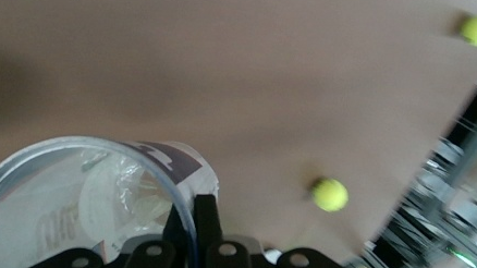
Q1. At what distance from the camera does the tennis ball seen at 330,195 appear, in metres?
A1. 0.879 m

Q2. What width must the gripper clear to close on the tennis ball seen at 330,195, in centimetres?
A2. 7.3 cm

